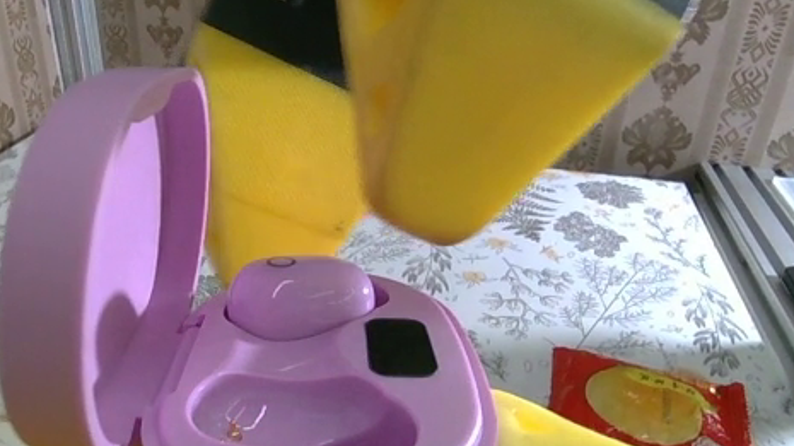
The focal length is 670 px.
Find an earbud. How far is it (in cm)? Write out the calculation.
Pixel: (282, 298)
Endpoints: (227, 301), (372, 295)
Span in the image = sqrt((372 - 227)^2 + (301 - 295)^2) = 145 px
Physical span: about 2.0 cm
Depth = focal length * physical span / span in the image = 670 * 2.0 / 145 = 9.2 cm
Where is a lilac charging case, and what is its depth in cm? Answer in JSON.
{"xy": [316, 431], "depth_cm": 7.1}
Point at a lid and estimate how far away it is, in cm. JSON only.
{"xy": [120, 241], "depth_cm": 8.4}
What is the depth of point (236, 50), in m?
0.15
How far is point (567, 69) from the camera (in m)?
0.07
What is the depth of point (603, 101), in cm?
7.7
